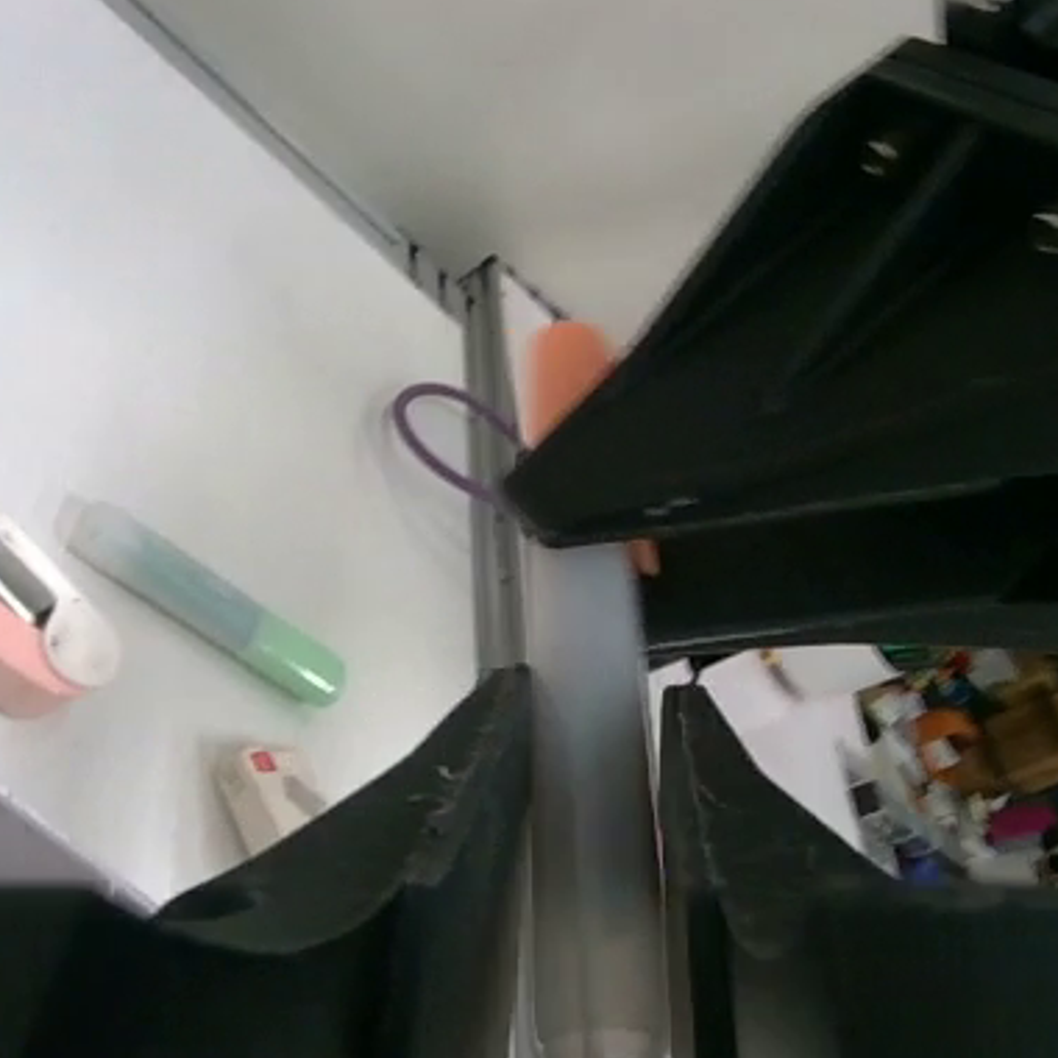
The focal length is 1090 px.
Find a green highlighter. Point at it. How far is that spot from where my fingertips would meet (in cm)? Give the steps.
Where the fingertips would meet: at (598, 697), depth: about 14.9 cm
Green highlighter: at (107, 535), depth: about 37.3 cm
Ahead = object depth - fingertip depth = 37.3 - 14.9 = 22.4 cm
Right of the fingertips: about -17.8 cm
Down from the fingertips: about -3.0 cm
Total distance = sqrt(ahead^2 + right^2 + down^2) = sqrt(22.4^2 + (-17.8)^2 + (-3.0)^2) = 28.8 cm
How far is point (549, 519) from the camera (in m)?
0.146
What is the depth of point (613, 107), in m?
0.738
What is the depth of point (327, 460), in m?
0.520
